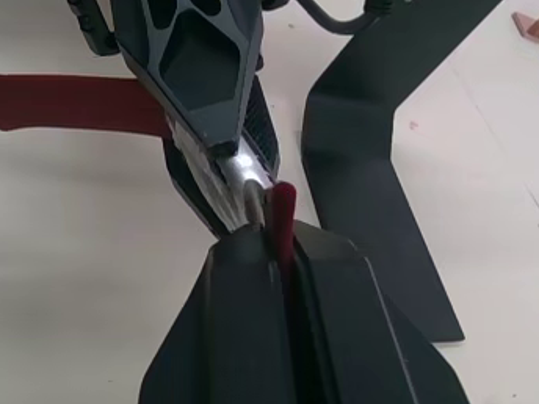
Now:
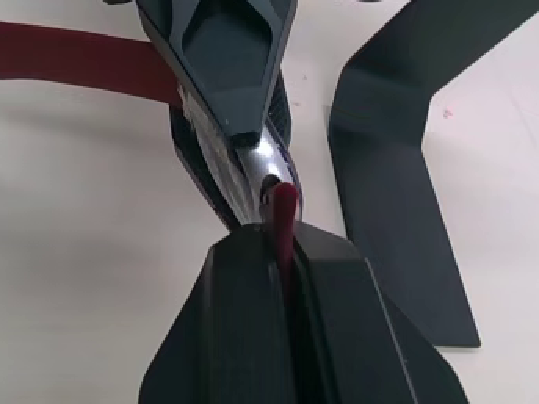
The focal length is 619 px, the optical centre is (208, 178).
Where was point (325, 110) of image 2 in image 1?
[296, 135]
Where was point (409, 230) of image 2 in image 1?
[387, 239]
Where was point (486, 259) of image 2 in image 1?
[463, 257]
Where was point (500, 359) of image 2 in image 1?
[485, 349]
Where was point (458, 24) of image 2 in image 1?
[406, 45]
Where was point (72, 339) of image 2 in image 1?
[84, 371]
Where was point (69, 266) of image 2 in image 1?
[75, 306]
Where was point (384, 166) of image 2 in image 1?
[358, 182]
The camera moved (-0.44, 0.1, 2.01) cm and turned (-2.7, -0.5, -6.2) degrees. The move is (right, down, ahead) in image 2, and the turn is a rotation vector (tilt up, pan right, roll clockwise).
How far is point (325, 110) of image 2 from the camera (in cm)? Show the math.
In image 1: (296, 135)
Lens distortion: small
Without the rotation = (296, 135) rotated by (2.7, 0.5, 6.2) degrees = (308, 116)
Disparity in x = 308 - 325 = -17 px
Pixels from centre = 308 - 208 = 100 px
Depth = (focal length * move right - pixels from centre * move ahead) / disparity = (619 * (-0.44) - 100 * 2.01) / (-17) = (-272.36 - 201) / (-17) = -473.36 / (-17) = 27.8 cm
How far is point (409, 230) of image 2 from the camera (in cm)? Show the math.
In image 1: (387, 239)
Lens distortion: small
Without the rotation = (387, 239) rotated by (2.7, 0.5, 6.2) degrees = (386, 229)
Disparity in x = 386 - 409 = -23 px
Pixels from centre = 386 - 208 = 178 px
Depth = (focal length * move right - pixels from centre * move ahead) / disparity = (619 * (-0.44) - 178 * 2.01) / (-23) = (-272.36 - 357.78) / (-23) = -630.14 / (-23) = 27.4 cm
